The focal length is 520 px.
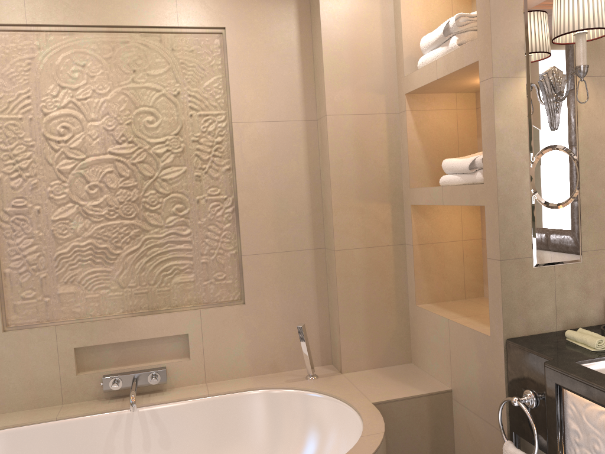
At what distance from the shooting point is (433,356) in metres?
2.40

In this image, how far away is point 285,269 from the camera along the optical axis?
8.52ft

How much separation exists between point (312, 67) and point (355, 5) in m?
0.35

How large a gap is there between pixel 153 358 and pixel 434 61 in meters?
1.85

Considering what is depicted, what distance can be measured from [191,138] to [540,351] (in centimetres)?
172

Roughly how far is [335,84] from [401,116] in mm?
358

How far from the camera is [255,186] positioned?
2.54 meters

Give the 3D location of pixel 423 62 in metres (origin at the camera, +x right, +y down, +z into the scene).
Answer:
(0.53, -0.72, 2.31)

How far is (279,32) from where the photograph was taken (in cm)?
254

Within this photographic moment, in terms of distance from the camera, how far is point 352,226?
2.52 metres

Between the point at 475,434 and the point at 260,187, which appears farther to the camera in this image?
the point at 260,187

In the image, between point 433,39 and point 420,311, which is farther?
point 420,311

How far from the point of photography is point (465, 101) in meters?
2.55

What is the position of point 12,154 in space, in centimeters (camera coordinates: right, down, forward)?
(-127, -32, 230)

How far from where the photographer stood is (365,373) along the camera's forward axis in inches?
99.3

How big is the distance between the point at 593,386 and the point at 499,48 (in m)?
1.13

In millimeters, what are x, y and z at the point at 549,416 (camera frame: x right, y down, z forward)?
(754, 579, 1601)

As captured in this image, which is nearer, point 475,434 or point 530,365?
point 530,365

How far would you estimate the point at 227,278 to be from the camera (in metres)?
2.56

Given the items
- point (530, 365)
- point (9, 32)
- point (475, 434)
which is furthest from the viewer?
point (9, 32)

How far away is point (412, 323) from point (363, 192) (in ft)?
2.27

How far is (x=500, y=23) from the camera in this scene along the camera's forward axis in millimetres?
1812

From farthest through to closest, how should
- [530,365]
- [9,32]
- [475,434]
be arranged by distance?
[9,32]
[475,434]
[530,365]
